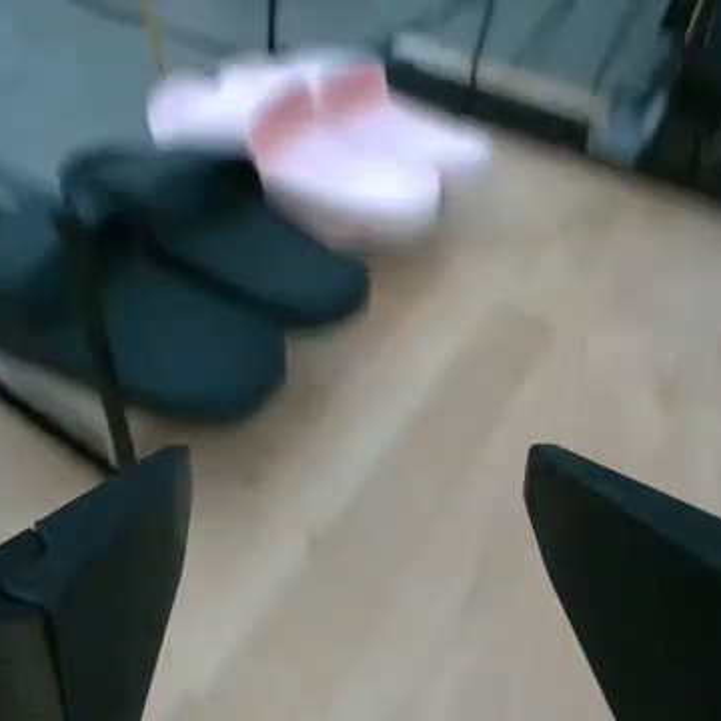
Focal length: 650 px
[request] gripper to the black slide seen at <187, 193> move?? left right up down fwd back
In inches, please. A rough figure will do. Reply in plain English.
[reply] 3 inches left, 1 inch up and 13 inches forward in the gripper frame.
